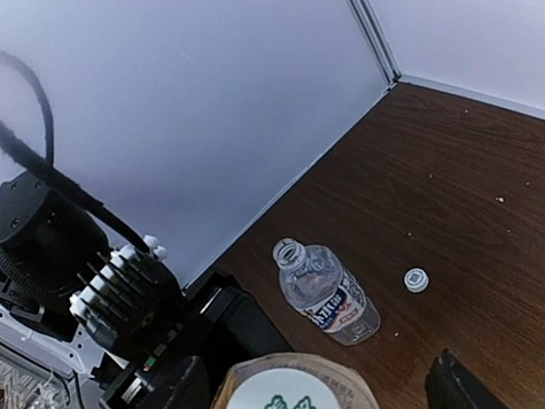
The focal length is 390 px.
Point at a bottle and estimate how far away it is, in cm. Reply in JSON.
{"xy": [320, 288], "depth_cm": 38.1}
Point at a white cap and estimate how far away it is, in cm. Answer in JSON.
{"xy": [281, 403], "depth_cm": 8.1}
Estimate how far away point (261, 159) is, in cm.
74.8
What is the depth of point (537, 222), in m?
0.454
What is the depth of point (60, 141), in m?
0.525
